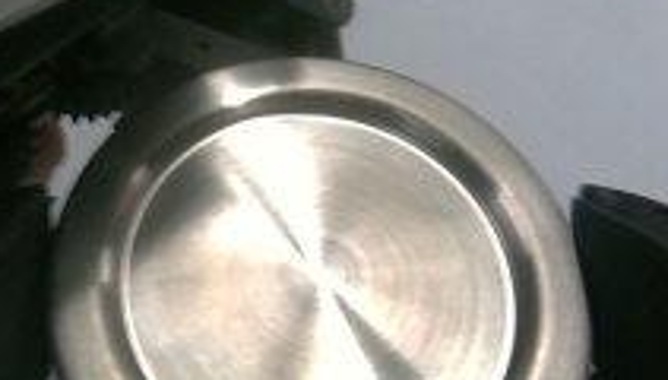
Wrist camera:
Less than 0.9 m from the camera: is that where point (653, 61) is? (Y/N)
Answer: Y
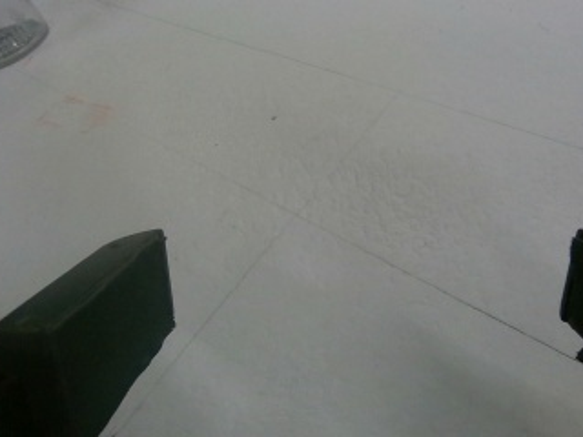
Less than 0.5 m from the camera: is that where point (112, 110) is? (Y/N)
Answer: Y
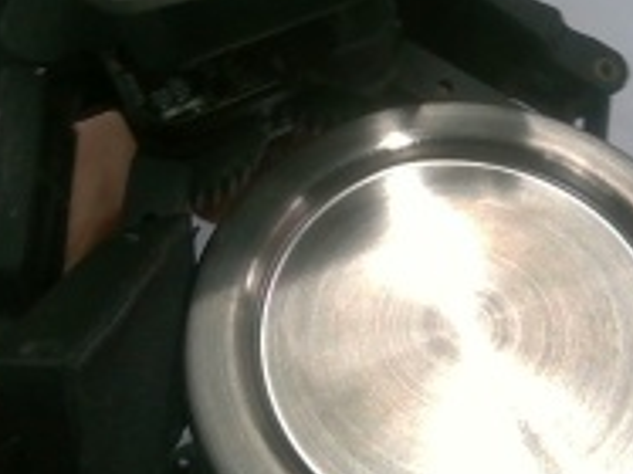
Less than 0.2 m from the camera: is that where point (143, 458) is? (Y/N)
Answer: Y
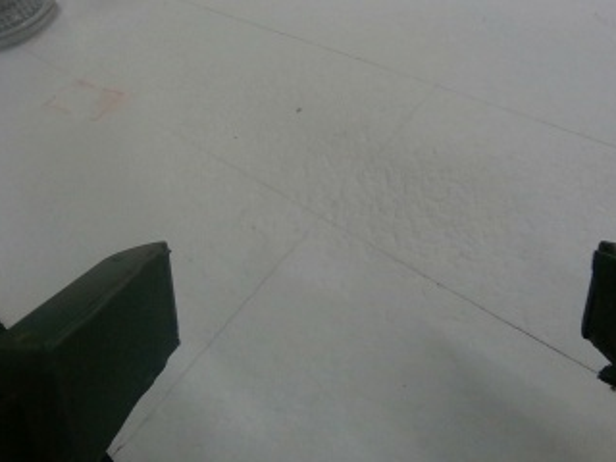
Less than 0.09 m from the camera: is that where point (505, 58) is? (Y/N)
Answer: N
